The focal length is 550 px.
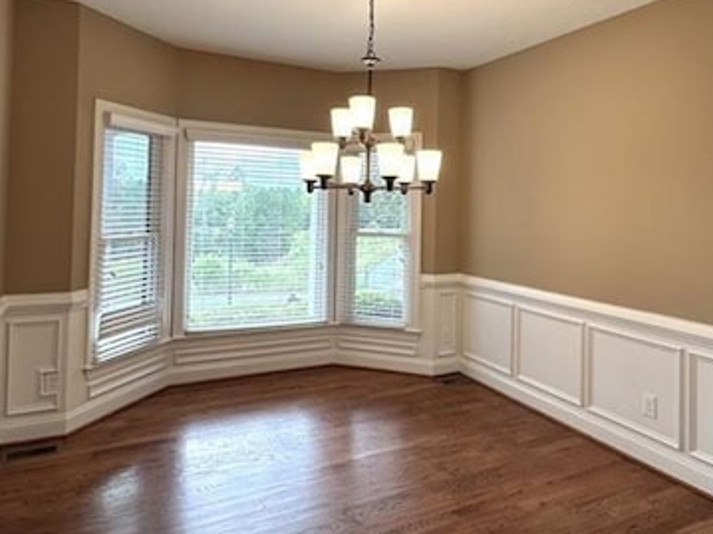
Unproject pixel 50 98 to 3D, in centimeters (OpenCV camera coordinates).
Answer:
(-186, -104, 333)

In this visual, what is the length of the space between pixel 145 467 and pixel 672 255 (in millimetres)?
3179

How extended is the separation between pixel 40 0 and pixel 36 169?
102 centimetres

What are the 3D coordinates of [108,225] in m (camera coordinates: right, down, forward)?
(-1.71, -0.32, 3.89)

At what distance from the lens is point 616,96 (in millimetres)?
3338

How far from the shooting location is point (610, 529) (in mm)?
2708

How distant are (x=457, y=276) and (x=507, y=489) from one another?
216cm

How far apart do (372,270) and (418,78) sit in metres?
1.77

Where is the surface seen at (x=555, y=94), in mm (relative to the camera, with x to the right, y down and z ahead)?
(1438, -1259, 3807)

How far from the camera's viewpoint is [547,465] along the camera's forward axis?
3332 millimetres

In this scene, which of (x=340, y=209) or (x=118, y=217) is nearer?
(x=118, y=217)

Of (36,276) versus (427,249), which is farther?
(427,249)

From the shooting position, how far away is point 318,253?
16.5ft

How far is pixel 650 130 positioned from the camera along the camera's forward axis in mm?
3141

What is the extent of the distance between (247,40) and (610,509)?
3776 millimetres

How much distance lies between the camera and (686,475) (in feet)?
10.2

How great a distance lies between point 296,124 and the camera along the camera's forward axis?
4.78m

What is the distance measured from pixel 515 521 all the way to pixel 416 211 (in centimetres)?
269

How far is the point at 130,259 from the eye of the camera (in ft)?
13.6

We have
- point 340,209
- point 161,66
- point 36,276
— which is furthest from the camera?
point 340,209

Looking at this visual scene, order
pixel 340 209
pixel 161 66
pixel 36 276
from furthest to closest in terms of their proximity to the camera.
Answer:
1. pixel 340 209
2. pixel 161 66
3. pixel 36 276

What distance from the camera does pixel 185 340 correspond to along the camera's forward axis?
181 inches

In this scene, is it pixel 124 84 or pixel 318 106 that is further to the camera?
pixel 318 106
